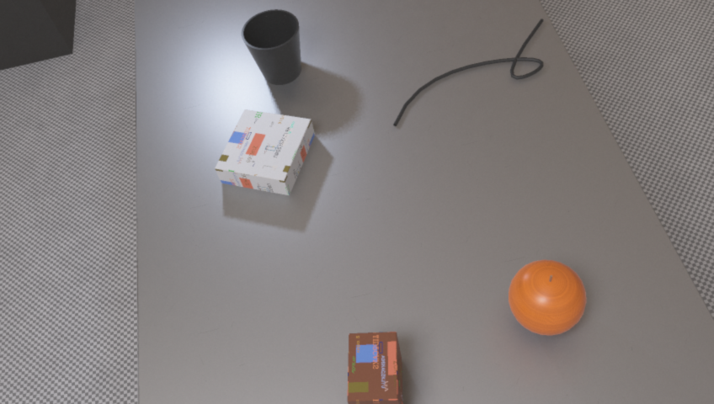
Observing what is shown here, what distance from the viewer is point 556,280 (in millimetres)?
731

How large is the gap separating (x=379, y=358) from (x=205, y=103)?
52.5cm

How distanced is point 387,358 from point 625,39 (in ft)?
5.16

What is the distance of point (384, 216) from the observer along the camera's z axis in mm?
895

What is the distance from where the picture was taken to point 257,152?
93.7 centimetres

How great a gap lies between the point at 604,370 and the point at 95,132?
1.67m

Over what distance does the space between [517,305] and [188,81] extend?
626 mm

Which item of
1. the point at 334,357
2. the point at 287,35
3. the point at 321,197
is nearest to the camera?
the point at 334,357

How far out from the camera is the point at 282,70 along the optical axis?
1.02 m

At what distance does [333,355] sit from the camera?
796 millimetres

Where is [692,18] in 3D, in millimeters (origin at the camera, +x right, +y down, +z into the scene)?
(950, -518, 1975)

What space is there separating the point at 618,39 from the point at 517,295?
1.45 meters

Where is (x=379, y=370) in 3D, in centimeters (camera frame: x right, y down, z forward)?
(2.2, 17.0, 70.1)

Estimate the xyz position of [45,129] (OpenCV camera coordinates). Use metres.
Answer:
(-0.913, -0.214, 2.049)

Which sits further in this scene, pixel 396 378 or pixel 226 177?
pixel 226 177

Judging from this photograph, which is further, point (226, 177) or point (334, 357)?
point (226, 177)

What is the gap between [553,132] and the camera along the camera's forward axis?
0.94 m

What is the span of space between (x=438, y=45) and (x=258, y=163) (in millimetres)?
344

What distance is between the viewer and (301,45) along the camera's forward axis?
3.603ft

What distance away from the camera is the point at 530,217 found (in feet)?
2.84

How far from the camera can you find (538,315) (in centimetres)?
72.9

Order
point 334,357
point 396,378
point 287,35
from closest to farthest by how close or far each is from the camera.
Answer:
point 396,378
point 334,357
point 287,35

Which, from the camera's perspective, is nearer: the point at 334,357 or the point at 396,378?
the point at 396,378
